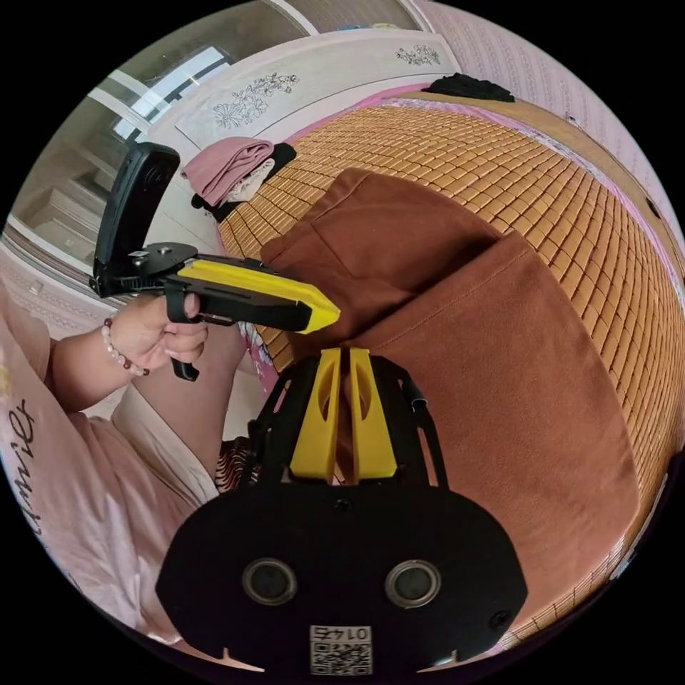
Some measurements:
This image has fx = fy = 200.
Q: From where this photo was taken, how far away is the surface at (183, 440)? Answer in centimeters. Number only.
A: 22.0
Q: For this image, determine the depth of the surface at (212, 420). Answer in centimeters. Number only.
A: 27.8
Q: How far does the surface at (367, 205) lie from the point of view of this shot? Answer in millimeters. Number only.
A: 190
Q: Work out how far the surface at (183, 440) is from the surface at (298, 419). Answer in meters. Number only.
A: 0.283
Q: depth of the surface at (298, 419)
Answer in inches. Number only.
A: 3.0
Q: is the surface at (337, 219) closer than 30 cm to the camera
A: Yes
